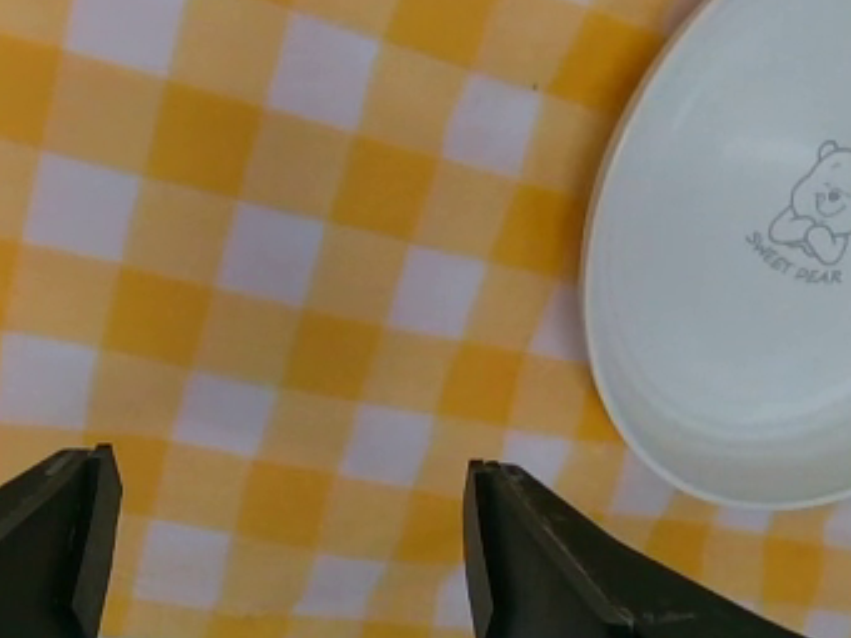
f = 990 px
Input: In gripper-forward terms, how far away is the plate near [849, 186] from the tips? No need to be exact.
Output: 7 inches.
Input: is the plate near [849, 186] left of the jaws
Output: No.
